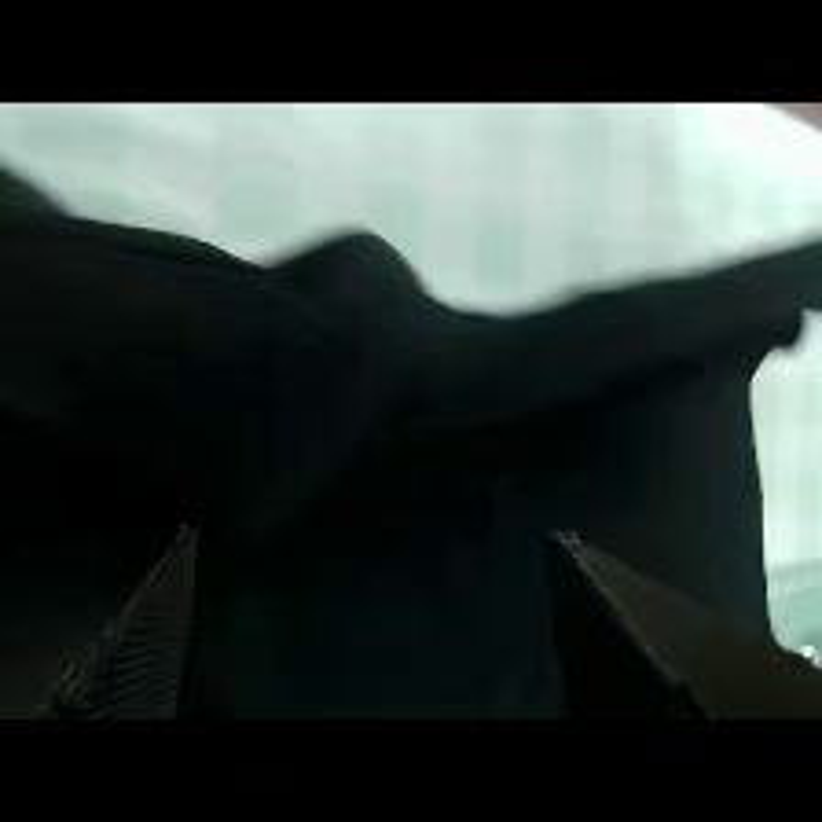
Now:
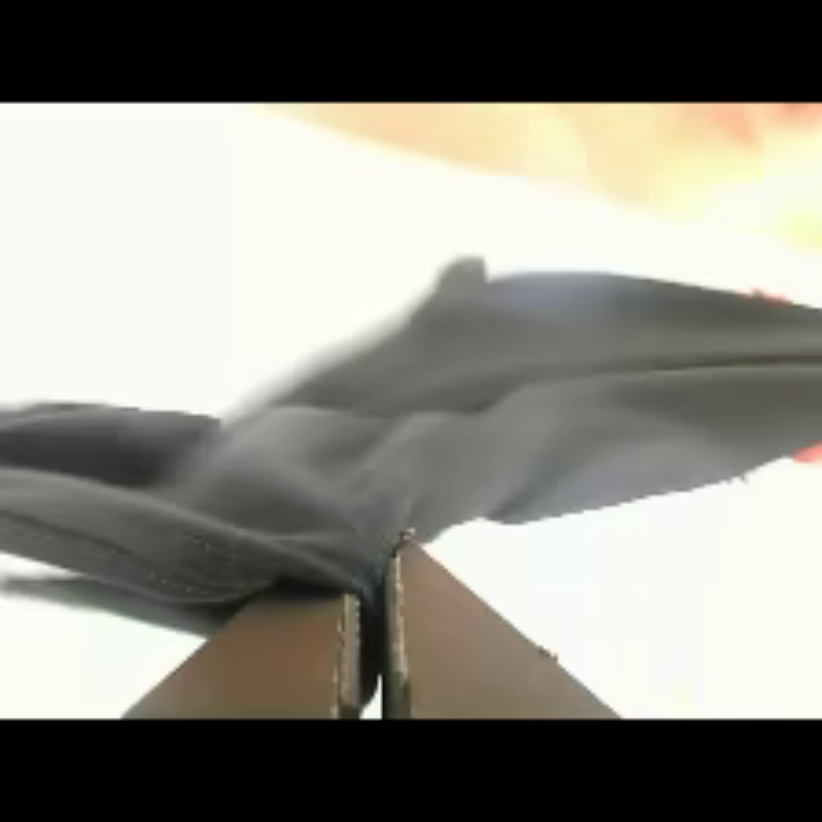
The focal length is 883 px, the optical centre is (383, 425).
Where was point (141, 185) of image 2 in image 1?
out of view
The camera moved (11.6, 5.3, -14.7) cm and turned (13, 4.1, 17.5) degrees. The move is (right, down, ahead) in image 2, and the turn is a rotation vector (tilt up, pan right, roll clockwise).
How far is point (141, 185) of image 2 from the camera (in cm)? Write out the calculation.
Match in image 1: out of view, so can't triangulate
Depth by eye ≈ 57.0 cm
